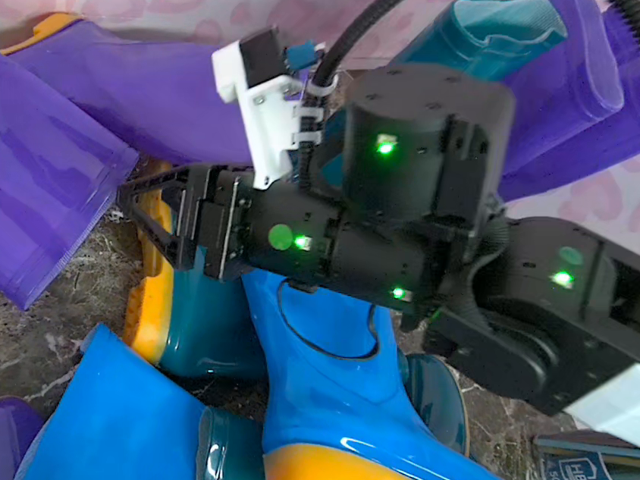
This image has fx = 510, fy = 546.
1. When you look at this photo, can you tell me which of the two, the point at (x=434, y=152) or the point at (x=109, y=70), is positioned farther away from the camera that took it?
I'd go with the point at (x=109, y=70).
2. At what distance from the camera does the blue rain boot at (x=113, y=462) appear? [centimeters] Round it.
Approximately 34 cm.
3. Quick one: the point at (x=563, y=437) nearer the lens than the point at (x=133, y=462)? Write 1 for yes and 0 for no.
0
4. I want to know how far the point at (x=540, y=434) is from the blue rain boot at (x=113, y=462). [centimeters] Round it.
approx 59 cm
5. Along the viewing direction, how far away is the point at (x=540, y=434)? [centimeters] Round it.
Its depth is about 76 cm.
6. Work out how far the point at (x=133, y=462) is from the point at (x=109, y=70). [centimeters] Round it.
Roughly 32 cm in a straight line.
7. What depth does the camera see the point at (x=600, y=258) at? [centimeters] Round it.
Close to 30 cm.
